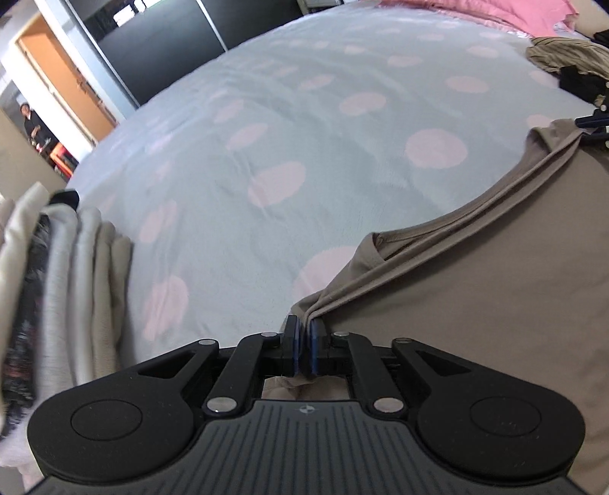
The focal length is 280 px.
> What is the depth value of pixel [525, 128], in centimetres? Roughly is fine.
approx. 24 centimetres
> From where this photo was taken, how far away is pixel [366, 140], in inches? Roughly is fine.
approx. 12 inches
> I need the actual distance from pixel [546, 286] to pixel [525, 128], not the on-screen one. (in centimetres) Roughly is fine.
approx. 21 centimetres
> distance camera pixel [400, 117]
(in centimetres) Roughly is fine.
approx. 31 centimetres
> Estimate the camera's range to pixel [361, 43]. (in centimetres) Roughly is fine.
approx. 52 centimetres
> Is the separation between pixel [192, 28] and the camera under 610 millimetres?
no
